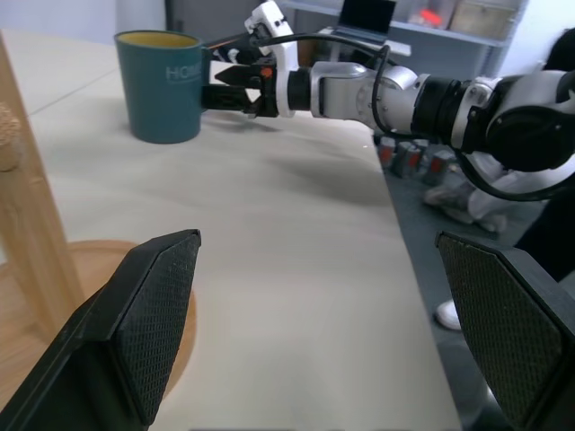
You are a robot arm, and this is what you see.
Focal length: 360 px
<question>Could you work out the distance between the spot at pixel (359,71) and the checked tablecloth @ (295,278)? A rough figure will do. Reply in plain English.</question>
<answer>I can't tell, because I don't see any checked tablecloth.</answer>
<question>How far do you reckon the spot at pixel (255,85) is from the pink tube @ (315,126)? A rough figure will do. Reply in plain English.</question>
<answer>I don't see a pink tube.</answer>
